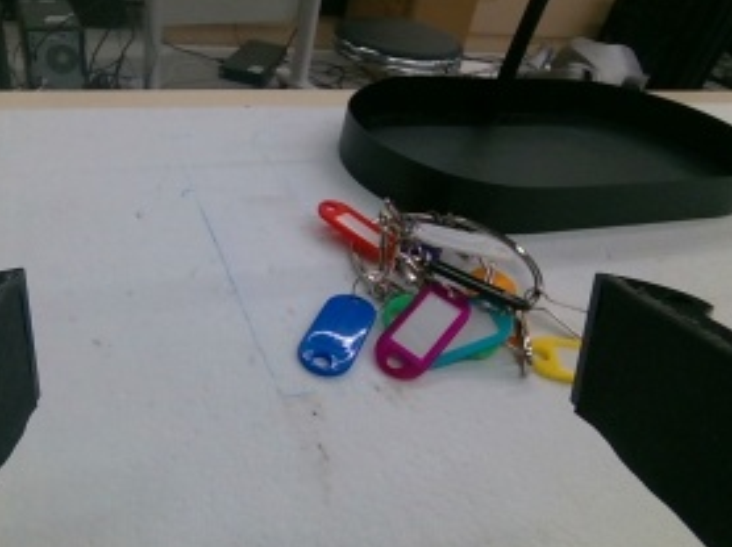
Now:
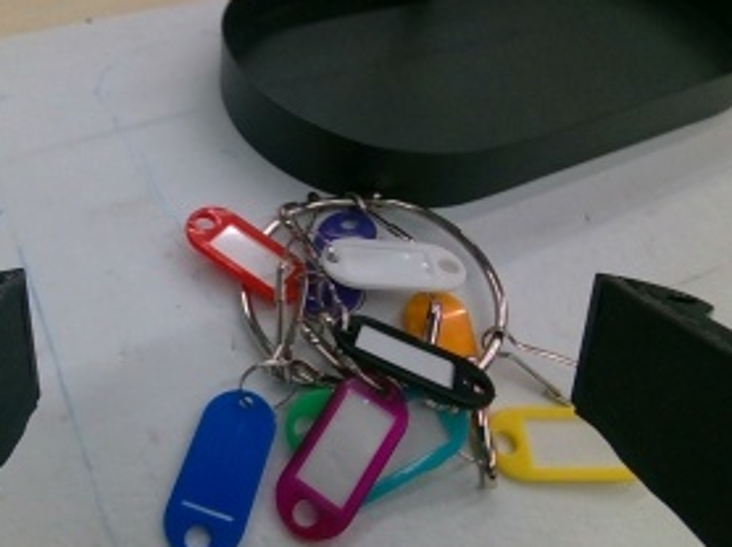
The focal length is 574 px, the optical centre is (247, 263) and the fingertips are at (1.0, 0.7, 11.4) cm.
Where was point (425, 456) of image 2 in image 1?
[479, 341]
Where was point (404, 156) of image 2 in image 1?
[472, 184]
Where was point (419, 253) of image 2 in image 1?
[481, 239]
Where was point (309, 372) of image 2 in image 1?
[399, 290]
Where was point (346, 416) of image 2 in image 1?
[426, 308]
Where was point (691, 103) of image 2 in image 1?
[691, 197]
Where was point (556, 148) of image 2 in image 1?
[584, 204]
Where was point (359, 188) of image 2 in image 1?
[437, 208]
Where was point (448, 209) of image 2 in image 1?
[503, 234]
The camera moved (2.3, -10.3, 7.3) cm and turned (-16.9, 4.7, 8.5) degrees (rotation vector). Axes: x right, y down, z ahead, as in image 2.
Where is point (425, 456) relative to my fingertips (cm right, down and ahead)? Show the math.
Match in image 1: (479, 341)
Lens distortion: small
Without the rotation = (479, 341) rotated by (16.9, -4.7, -8.5) degrees = (424, 140)
Disparity in y = 140 - 456 = -316 px
Pixels from centre = 140 - 263 = -123 px
Depth = (focal length × move down - pixels from centre × move ahead) / disparity = (574 × (-10.3) - (-123) × 7.3) / (-316) = (-5912.2 - (-897.9)) / (-316) = -5014.3 / (-316) = 15.9 cm
Right of the camera = (x - centre x) × depth / focal length = (425 - 247) × 15.9 / 574 = 4.9 cm
Down from the camera = (y - centre y) × depth / focal length = (456 - 263) × 15.9 / 574 = 5.3 cm
From the fingertips = (right, down, depth) - fingertips = (4.9, 5.3, 15.9) - (1.0, 0.7, 11.4) = (3.9, 4.6, 4.5) cm
Is that point where the fingertips would close? no
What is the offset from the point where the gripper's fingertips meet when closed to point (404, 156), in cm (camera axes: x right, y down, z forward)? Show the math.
Match in image 1: (472, 184)
Lens distortion: small
Without the rotation = (472, 184) rotated by (16.9, -4.7, -8.5) degrees = (410, -28)
Disparity in y = -28 - 156 = -184 px
Pixels from centre = -28 - 263 = -291 px
Depth = (focal length × move down - pixels from centre × move ahead) / disparity = (574 × (-10.3) - (-291) × 7.3) / (-184) = (-5912.2 - (-2124.3)) / (-184) = -3787.9 / (-184) = 20.6 cm
Right of the camera = (x - centre x) × depth / focal length = (404 - 247) × 20.6 / 574 = 5.6 cm
Down from the camera = (y - centre y) × depth / focal length = (156 - 263) × 20.6 / 574 = -3.8 cm
From the fingertips = (right, down, depth) - fingertips = (5.6, -3.8, 20.6) - (1.0, 0.7, 11.4) = (4.6, -4.5, 9.2) cm
Is that point where the fingertips would close? no
